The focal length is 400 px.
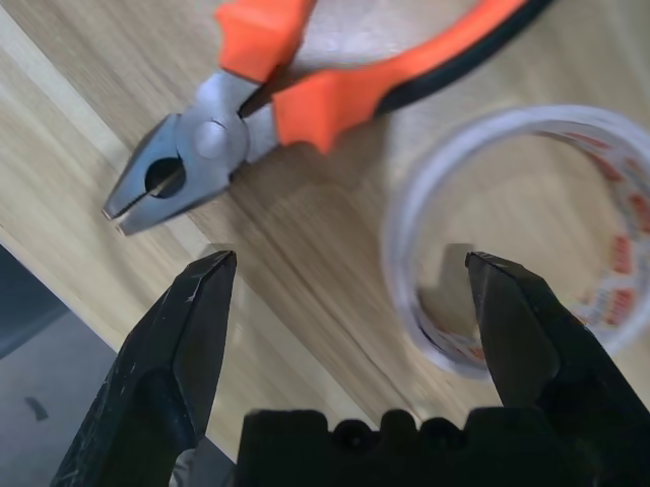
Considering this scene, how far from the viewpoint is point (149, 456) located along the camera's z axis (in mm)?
72

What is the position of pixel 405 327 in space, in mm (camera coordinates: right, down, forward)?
(27, 27, 126)

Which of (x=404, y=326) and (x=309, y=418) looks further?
(x=404, y=326)

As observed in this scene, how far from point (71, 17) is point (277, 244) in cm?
8.3

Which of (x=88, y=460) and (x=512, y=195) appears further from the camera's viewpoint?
(x=512, y=195)

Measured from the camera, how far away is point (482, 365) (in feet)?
0.430

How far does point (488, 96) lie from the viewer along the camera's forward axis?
0.116m

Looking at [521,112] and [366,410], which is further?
[366,410]

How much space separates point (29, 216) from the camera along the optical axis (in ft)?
0.388

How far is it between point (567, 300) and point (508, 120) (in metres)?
0.068

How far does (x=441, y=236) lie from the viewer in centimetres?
12.6

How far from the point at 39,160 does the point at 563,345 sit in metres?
0.141

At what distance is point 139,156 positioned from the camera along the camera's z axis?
107 mm

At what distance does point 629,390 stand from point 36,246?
15.1 cm

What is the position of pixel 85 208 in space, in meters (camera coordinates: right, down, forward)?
(-0.070, -0.010, 0.119)

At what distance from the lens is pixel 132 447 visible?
67 millimetres

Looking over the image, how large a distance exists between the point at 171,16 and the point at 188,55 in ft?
0.034

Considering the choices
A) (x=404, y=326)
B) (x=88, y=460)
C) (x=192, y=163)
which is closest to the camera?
(x=88, y=460)

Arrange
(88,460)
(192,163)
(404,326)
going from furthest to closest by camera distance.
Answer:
1. (404,326)
2. (192,163)
3. (88,460)

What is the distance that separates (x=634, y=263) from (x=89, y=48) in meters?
0.179

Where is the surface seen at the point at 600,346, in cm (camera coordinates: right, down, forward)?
(5.5, 2.1, 7.8)

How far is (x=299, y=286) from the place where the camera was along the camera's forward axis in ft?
0.421

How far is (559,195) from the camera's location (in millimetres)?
124
